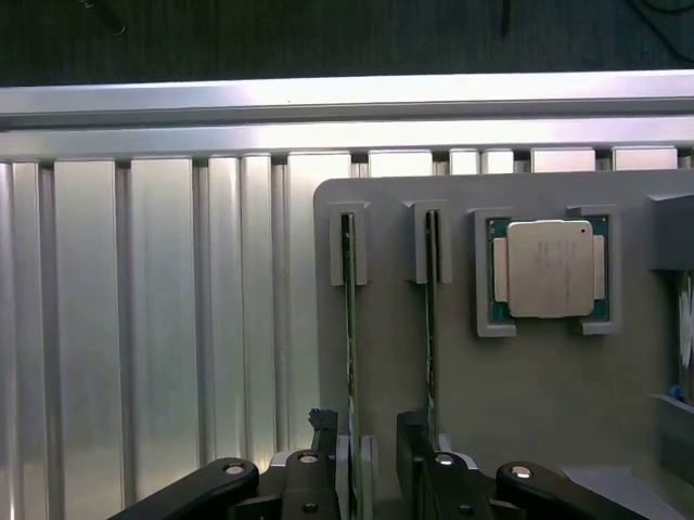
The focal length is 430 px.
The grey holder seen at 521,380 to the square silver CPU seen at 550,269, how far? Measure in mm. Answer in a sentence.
The distance from the grey holder seen at 521,380 to the square silver CPU seen at 550,269 is 55 mm.
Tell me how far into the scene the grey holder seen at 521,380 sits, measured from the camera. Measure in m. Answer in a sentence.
The grey holder seen at 521,380 lies at roughly 0.201 m from the camera.
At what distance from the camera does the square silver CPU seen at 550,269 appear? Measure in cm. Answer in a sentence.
From where the picture was taken, the square silver CPU seen at 550,269 is about 18.8 cm away.
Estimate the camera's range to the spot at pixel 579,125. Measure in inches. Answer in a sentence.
In camera coordinates, the spot at pixel 579,125 has a depth of 8.2 in.
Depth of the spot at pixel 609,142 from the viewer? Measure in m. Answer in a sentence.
From the lens, the spot at pixel 609,142 is about 0.208 m away.
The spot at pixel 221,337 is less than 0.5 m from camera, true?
Yes
